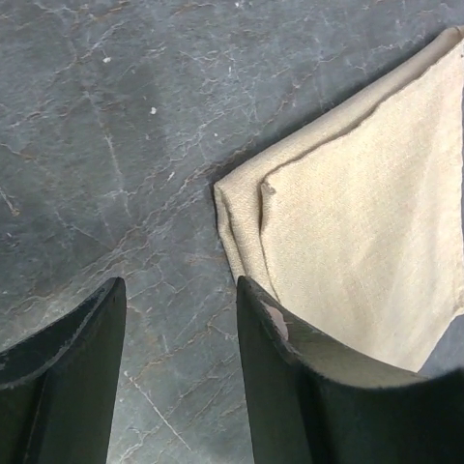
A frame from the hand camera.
Depth-wise, along the approach, the cloth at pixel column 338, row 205 lies in front of the fingers by 8.7 cm.
Measured left/right from the fingertips, the cloth sits 9.3 cm right.
